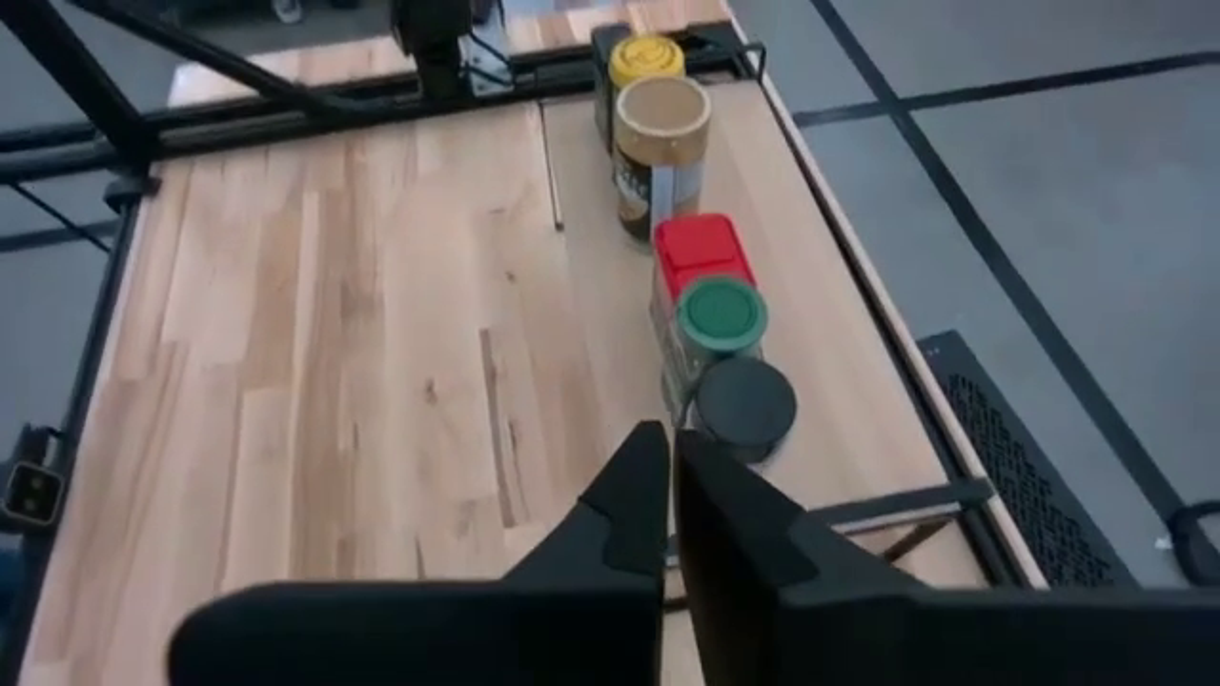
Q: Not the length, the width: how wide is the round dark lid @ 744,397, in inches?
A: Somewhere near 1.7 inches.
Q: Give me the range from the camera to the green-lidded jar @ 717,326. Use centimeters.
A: It's about 29.6 centimeters away.
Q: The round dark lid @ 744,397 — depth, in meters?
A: It's about 0.273 meters away.
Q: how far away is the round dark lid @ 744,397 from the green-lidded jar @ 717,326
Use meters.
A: It comes to 0.041 meters.
